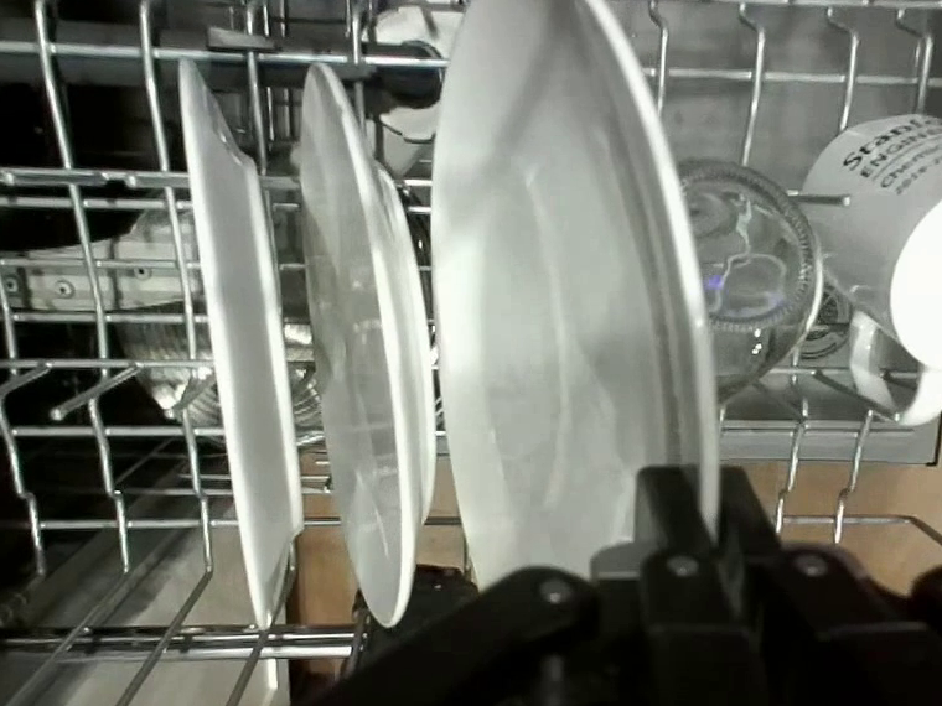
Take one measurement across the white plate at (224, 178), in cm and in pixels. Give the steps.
Real size ≈ 15.0 cm
Edge pixels: (216, 104), (281, 585)
Size in the image = √((281 − 216)² + (585 − 104)²) = 485 px
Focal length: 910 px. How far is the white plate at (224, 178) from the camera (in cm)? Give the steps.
Depth = focal length × real size / size in the image = 910 × 15.0 / 485 = 28.1 cm
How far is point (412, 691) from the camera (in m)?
0.101
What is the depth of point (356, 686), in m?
0.102
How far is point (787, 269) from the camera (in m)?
0.294
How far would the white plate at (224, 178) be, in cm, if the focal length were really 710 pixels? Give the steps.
Depth = focal length × real size / size in the image = 710 × 15.0 / 485 = 22.0 cm
